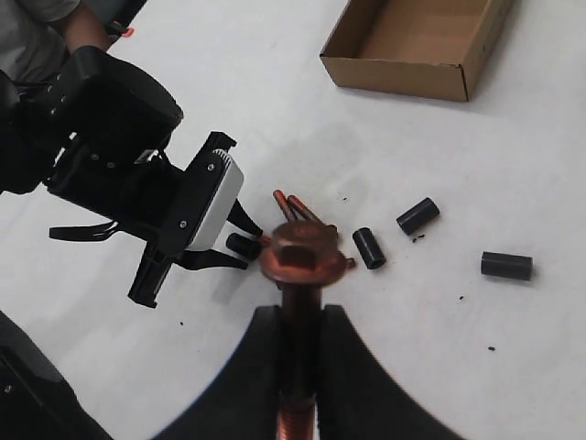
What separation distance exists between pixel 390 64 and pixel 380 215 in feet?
0.472

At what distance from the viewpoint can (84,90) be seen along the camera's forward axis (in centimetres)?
24.8

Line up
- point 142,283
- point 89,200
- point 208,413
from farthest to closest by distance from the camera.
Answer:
point 142,283, point 89,200, point 208,413

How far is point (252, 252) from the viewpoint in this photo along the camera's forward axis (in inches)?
17.30

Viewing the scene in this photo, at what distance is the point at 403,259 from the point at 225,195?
164 mm

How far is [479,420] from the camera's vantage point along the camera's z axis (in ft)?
1.039

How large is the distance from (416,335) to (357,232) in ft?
0.323

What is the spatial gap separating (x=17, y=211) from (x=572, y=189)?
0.695 m

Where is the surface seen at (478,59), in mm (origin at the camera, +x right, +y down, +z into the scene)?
(167, -131, 422)

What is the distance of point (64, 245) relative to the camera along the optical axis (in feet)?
1.918

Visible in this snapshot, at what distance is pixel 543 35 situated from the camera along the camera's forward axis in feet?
1.426

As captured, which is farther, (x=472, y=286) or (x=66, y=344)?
(x=66, y=344)

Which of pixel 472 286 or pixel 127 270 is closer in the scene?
pixel 472 286

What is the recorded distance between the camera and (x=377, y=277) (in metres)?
0.393

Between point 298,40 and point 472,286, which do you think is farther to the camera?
point 298,40

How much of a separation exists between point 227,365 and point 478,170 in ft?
1.206

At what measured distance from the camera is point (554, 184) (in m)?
0.369

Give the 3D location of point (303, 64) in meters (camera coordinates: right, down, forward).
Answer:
(0.006, -0.167, 0.554)

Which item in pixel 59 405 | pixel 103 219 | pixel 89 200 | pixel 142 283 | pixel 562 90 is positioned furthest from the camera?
pixel 103 219

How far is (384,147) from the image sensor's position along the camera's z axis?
0.452 m

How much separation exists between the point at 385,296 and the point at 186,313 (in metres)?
0.206

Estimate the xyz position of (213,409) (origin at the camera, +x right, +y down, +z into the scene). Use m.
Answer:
(-0.013, 0.031, 0.068)

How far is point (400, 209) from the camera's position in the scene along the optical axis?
414 millimetres
